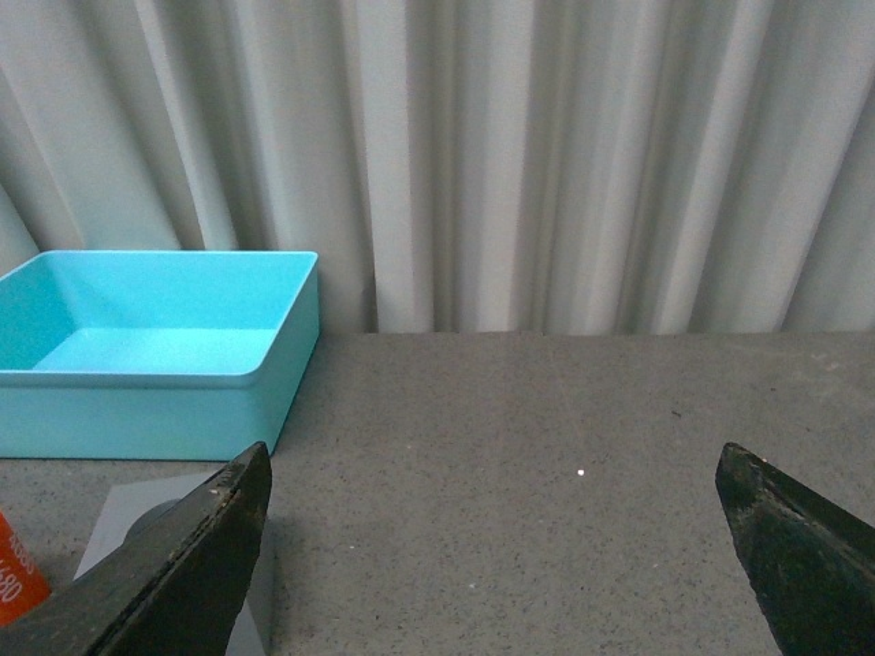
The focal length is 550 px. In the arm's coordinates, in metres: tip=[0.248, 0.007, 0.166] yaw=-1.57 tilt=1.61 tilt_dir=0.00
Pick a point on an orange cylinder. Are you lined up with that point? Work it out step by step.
Orange cylinder: pixel (25, 591)
Where the gripper would land, going straight down: below the picture
Offset right in the picture ~ -0.269 m
Offset up in the picture ~ 0.141 m
Picture right, in the arm's axes = (cos(yaw), sin(yaw)) = (cos(-1.57), sin(-1.57)) = (0.001, -1.000)
Picture up, in the arm's axes = (-sin(yaw), cos(yaw)) = (1.000, 0.001)
Move = offset right * picture right + offset up * picture up = -0.269 * (0.001, -1.000) + 0.141 * (1.000, 0.001) = (0.141, 0.269) m
Target = tip + move = (0.248, 0.007) + (0.141, 0.269) = (0.389, 0.276) m
Length of the move = sqrt(0.141**2 + 0.269**2) = 0.304 m
Lined up (within 0.02 m)? 0.304 >= 0.02, so no
